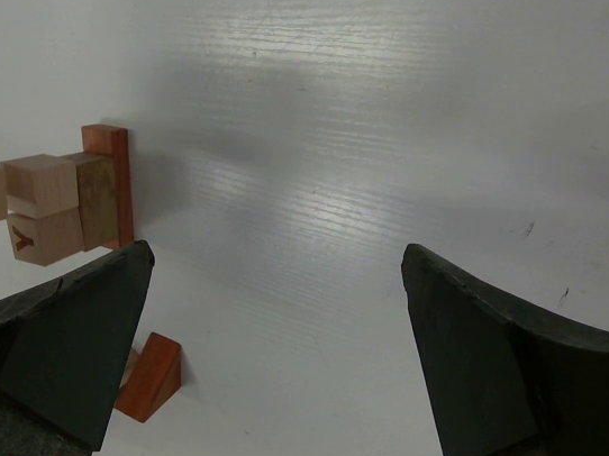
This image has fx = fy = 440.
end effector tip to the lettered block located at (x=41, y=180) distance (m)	0.17
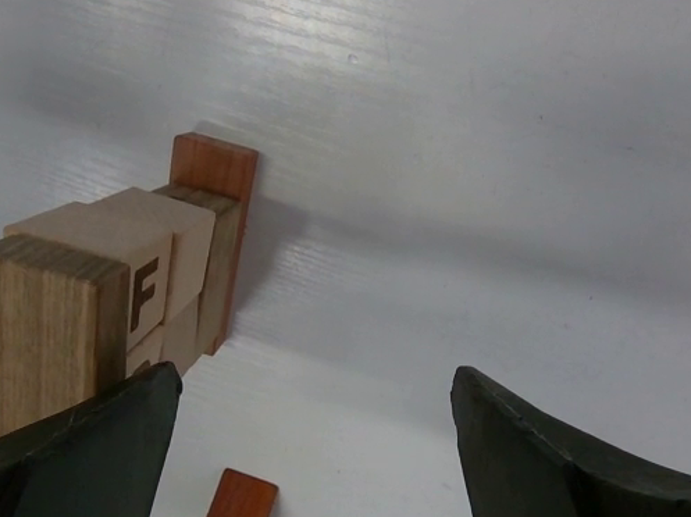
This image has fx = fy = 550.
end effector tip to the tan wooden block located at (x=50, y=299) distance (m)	0.07
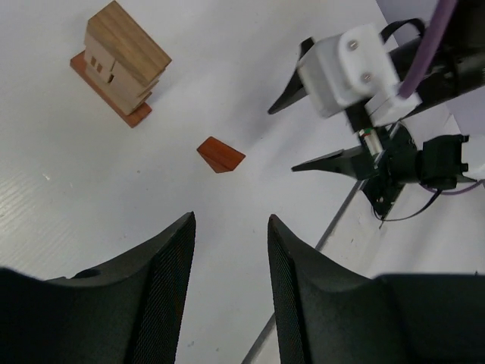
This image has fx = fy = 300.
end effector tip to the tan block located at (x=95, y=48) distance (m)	0.20
